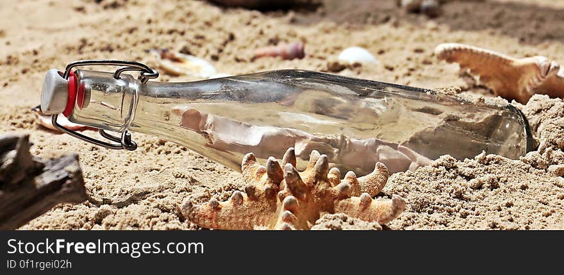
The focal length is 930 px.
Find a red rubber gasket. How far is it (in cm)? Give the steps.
Position in the image: (71, 94)
Edge pixels: (67, 116), (74, 72)
Span in the image = sqrt((74 - 67)^2 + (116 - 72)^2) = 45 px
True span ≈ 2.2 cm
Depth = focal length * true span / span in the image = 930 * 2.2 / 45 = 45.5 cm
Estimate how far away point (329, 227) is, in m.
0.433
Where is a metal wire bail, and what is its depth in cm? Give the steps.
Position in the image: (116, 74)
Edge pixels: (93, 143), (123, 61)
Span in the image = sqrt((123 - 93)^2 + (143 - 61)^2) = 87 px
True span ≈ 4.6 cm
Depth = focal length * true span / span in the image = 930 * 4.6 / 87 = 49.2 cm
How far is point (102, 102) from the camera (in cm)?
47.5
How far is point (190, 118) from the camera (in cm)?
49.9
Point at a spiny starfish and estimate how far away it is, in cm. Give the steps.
Position in the image: (296, 196)
Edge pixels: (181, 208), (402, 198)
Span in the image = sqrt((402 - 181)^2 + (208 - 198)^2) = 221 px
True span ≈ 10.7 cm
Depth = focal length * true span / span in the image = 930 * 10.7 / 221 = 45.0 cm
